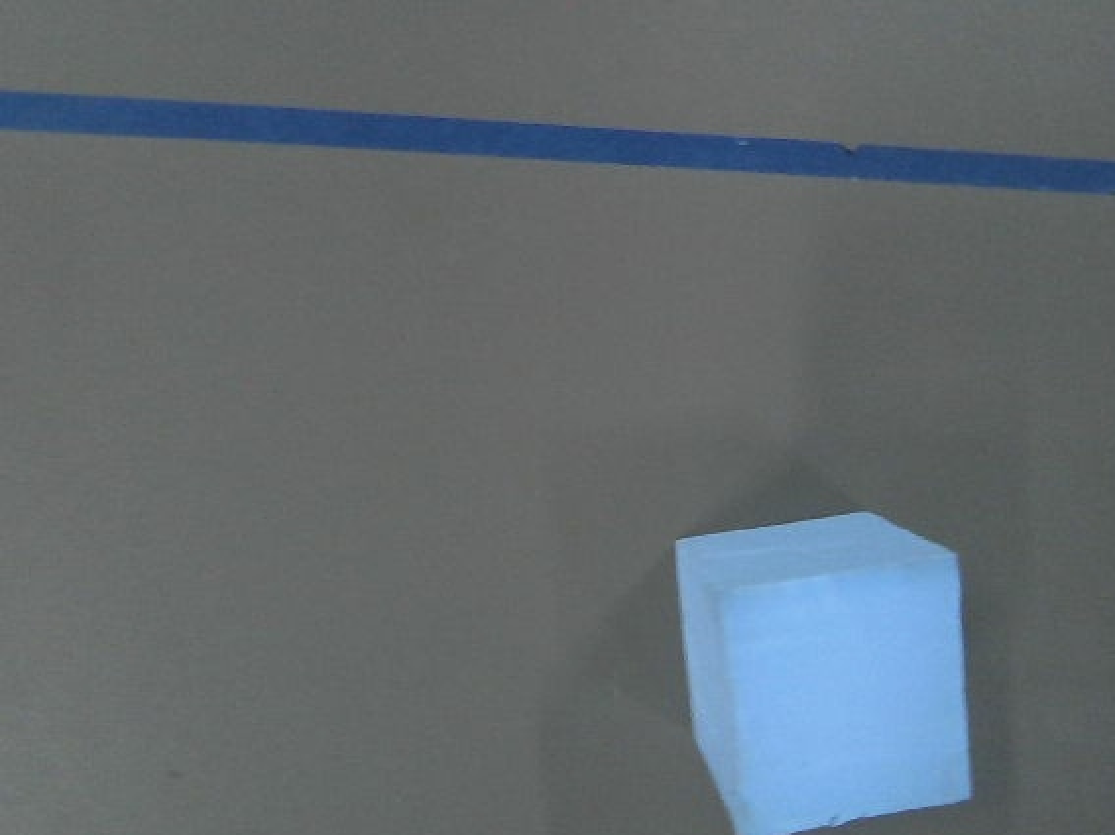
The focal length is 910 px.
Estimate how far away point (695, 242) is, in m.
0.265
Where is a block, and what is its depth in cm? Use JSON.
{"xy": [819, 621], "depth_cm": 21.4}
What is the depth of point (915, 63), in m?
0.268
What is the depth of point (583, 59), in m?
0.257
